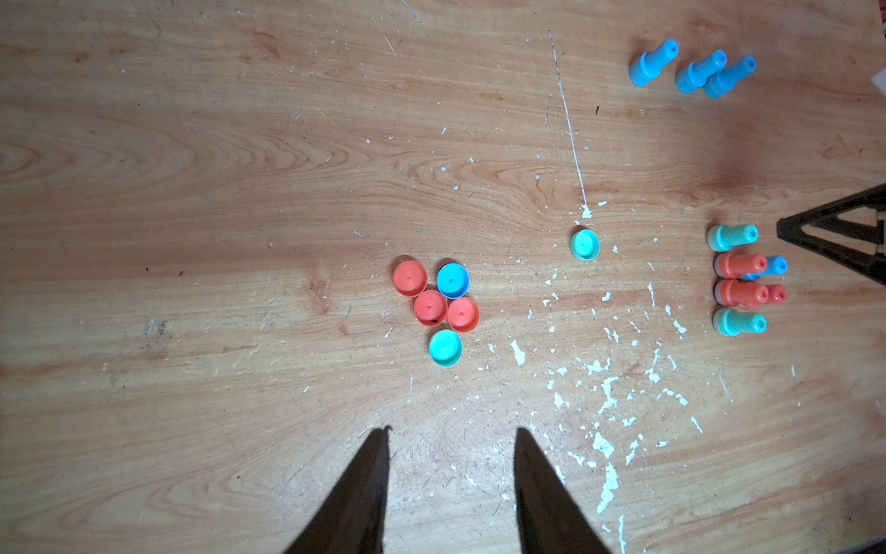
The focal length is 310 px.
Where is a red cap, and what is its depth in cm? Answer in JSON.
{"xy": [410, 275], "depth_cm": 24.3}
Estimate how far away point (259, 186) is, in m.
0.226
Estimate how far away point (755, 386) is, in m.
0.325
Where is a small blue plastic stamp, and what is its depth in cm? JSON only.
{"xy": [647, 66], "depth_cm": 30.5}
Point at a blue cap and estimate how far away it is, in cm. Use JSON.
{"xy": [453, 281], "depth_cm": 25.1}
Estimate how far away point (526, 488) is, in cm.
7.7
